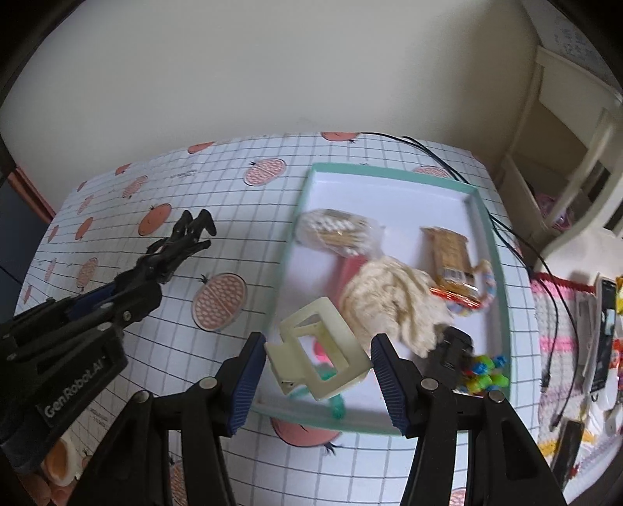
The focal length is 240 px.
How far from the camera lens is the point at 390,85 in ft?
1.016

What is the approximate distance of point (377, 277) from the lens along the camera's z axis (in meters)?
0.187

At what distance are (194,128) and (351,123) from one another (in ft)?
1.157

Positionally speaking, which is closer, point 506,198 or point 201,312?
point 201,312

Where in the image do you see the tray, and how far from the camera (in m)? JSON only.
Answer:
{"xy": [389, 175], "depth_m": 0.285}

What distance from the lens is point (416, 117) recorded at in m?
0.355

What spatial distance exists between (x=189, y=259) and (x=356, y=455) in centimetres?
28.5

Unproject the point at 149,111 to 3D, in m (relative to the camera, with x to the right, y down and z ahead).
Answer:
(-0.396, -0.387, 0.366)

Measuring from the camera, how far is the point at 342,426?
0.166 m

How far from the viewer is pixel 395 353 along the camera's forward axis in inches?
3.65

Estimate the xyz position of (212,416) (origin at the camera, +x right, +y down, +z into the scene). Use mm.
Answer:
(-33, 45, 62)

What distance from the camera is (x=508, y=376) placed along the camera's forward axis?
0.491ft

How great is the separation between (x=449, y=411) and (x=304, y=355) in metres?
0.078

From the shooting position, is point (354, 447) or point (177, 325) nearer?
point (354, 447)

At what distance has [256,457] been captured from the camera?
0.165 m

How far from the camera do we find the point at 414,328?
6.75 inches

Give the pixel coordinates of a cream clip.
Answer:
(317, 358)

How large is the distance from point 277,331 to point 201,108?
488 millimetres

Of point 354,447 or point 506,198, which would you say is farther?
point 506,198
